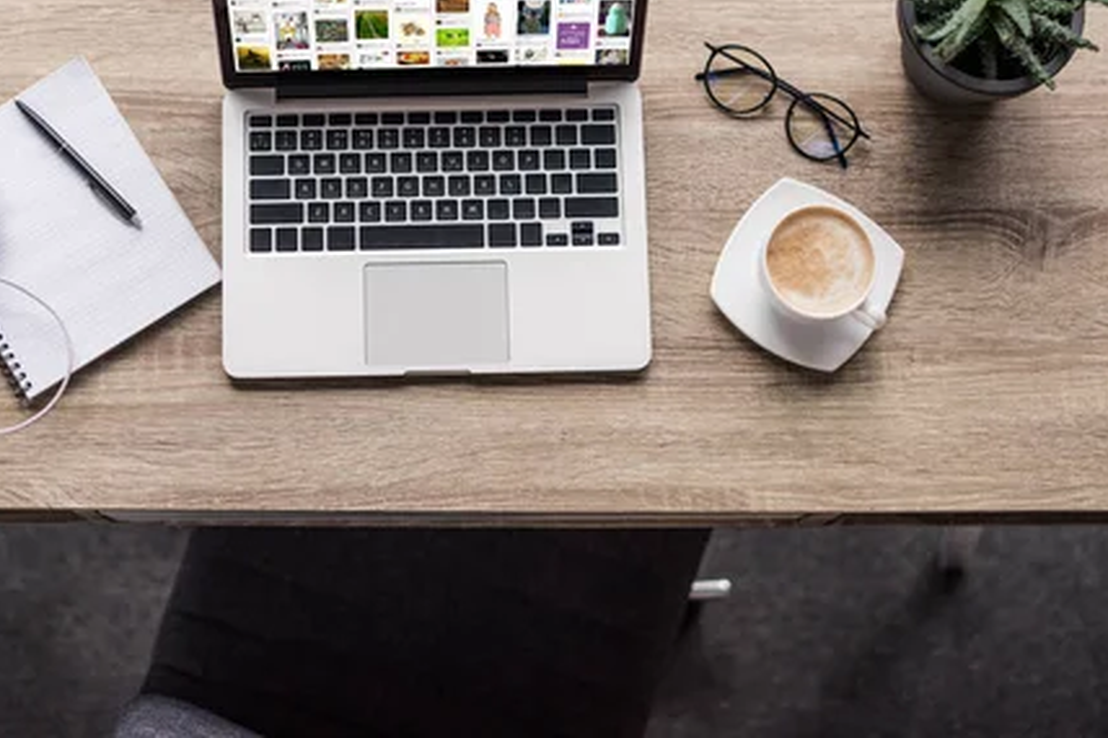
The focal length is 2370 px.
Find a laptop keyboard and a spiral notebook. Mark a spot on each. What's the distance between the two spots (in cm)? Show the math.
Laptop keyboard: at (433, 179), depth ≈ 172.7 cm
Spiral notebook: at (68, 234), depth ≈ 173.0 cm
Difference in the image plane ≈ 27.0 cm
Depth difference = 173.0 - 172.7 = 0.3 cm
Straight-line distance = √(difference in the image plane² + depth difference²) = √(27.0² + 0.3²) = 27.0 cm
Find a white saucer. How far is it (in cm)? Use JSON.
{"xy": [757, 299], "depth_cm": 171.2}
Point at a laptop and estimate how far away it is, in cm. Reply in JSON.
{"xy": [431, 133], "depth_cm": 173.3}
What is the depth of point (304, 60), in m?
1.711
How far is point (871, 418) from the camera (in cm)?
169.6
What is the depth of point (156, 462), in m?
1.687
